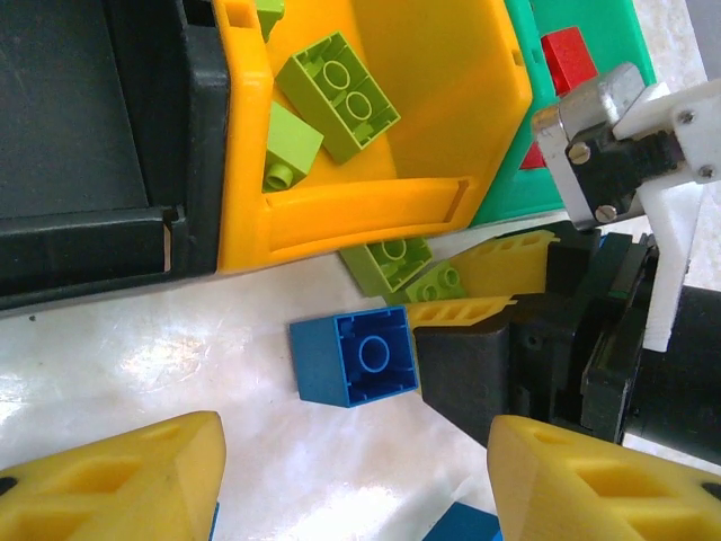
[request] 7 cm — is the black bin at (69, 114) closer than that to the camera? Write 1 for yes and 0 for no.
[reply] 0
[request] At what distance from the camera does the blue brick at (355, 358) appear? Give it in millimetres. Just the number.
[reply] 164
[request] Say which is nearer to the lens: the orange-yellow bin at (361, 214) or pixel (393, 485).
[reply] orange-yellow bin at (361, 214)
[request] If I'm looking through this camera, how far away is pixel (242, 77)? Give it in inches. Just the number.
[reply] 4.2
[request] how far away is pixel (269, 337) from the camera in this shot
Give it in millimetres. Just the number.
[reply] 183
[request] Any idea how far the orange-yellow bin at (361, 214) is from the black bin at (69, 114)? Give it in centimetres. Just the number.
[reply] 10.9
